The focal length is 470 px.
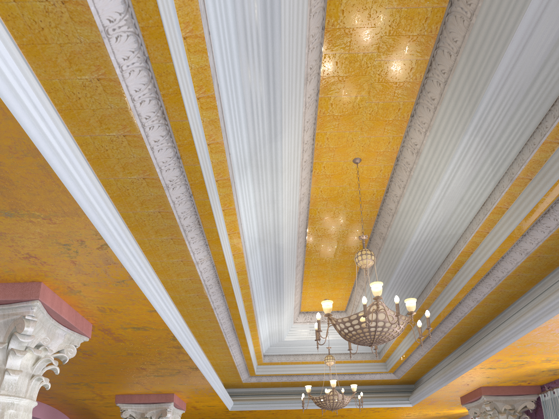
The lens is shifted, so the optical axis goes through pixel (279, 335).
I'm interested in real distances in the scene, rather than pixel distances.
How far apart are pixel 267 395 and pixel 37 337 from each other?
706 cm

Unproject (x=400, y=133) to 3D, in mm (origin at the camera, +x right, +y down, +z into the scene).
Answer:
(1210, -2005, 4655)

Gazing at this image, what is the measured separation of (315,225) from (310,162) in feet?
4.32

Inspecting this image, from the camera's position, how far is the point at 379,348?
31.7 feet

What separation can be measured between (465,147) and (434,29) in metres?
0.99

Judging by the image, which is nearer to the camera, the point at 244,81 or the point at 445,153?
the point at 244,81

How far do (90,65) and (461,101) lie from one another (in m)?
2.85

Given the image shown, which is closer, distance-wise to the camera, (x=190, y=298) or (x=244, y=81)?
(x=244, y=81)

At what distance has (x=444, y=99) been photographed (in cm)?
395

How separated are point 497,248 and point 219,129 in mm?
3063

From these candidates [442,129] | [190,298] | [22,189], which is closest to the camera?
[22,189]

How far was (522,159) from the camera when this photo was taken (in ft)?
12.8

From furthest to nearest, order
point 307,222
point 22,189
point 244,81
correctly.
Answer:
point 307,222 > point 244,81 > point 22,189

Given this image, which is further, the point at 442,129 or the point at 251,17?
the point at 442,129

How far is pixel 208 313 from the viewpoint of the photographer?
6.11 meters

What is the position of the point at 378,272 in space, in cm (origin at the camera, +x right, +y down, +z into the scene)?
(148, -94, 699)

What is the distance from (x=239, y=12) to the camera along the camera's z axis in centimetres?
290

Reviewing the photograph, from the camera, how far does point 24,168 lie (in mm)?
2467

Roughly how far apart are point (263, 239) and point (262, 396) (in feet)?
19.0

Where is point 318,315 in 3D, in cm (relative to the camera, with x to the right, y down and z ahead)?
(36, -19, 432)

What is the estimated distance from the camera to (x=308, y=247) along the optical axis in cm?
682

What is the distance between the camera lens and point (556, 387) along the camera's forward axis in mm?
7681

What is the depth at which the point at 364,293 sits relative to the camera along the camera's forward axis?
794 cm
